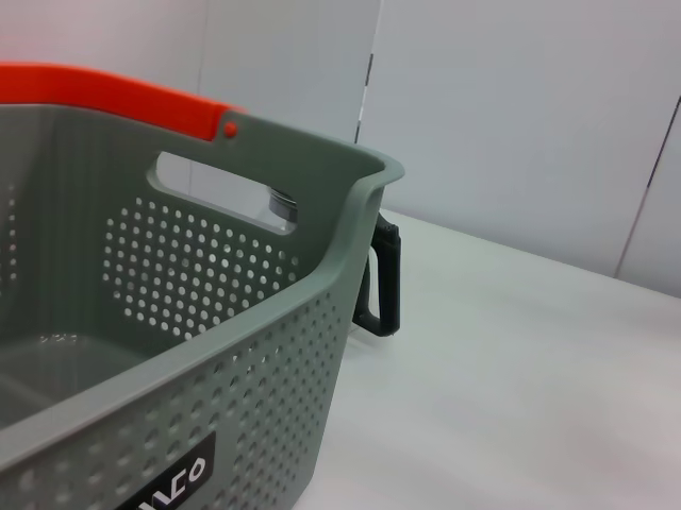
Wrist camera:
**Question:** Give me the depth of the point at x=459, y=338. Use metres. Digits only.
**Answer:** 0.582

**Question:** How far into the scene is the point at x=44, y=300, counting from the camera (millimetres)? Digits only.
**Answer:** 444

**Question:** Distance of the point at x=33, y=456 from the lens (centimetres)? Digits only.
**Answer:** 14.9

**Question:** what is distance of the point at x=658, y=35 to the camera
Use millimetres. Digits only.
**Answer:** 752

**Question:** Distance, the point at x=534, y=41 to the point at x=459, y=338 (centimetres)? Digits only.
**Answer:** 42.6

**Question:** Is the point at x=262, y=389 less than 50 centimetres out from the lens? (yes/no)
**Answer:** yes

